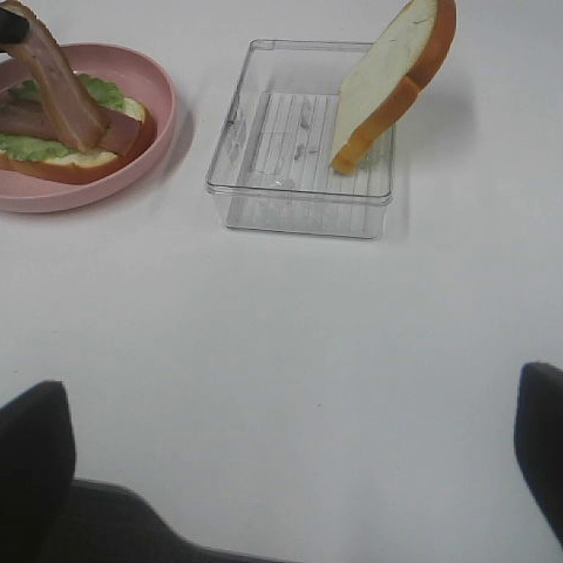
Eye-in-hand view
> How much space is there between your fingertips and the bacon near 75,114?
16.2 inches.
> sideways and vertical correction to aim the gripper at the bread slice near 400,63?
Right 3.5 inches, then up 2.1 inches.
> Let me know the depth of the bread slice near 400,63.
16.5 inches.
